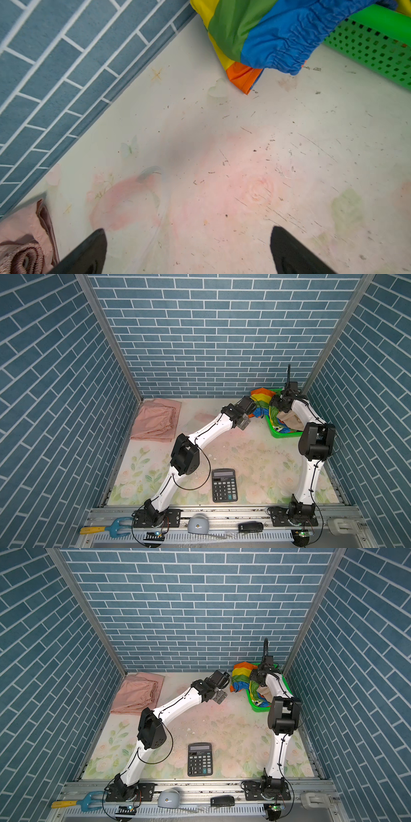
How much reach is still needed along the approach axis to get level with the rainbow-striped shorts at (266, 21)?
5.2 inches
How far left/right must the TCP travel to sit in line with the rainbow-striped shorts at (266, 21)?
3.1 inches to the right
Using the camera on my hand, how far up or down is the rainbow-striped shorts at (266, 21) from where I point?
4.3 inches up
